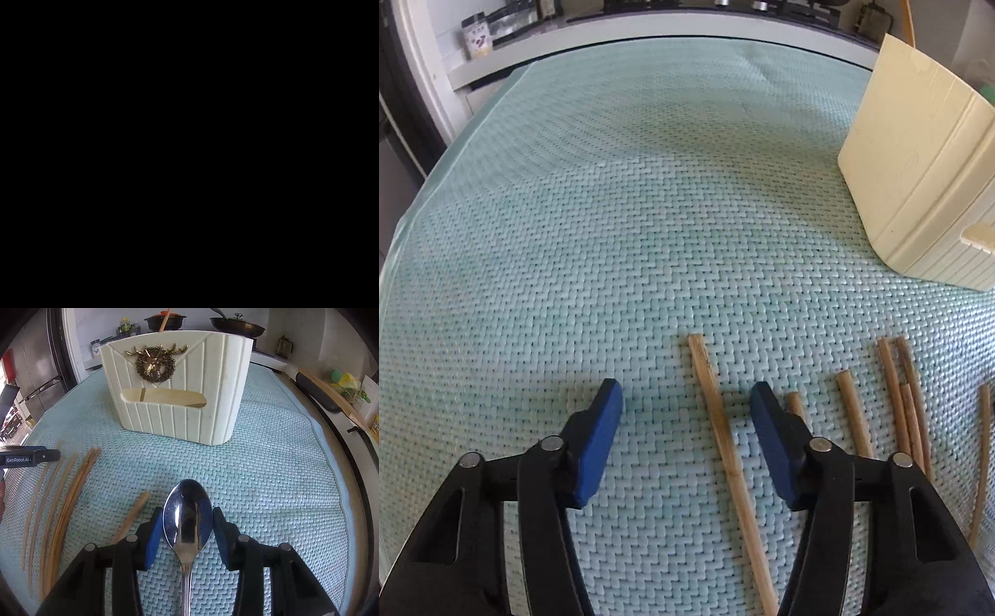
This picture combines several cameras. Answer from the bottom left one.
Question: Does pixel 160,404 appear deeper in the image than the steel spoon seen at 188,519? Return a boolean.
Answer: true

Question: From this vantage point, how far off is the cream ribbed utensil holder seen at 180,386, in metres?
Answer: 0.114 metres

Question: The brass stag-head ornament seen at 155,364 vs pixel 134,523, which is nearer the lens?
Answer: the brass stag-head ornament seen at 155,364

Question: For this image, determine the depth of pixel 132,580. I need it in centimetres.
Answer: 4.7 centimetres

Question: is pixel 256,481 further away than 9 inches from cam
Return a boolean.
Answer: false

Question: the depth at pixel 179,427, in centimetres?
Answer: 15.9 centimetres

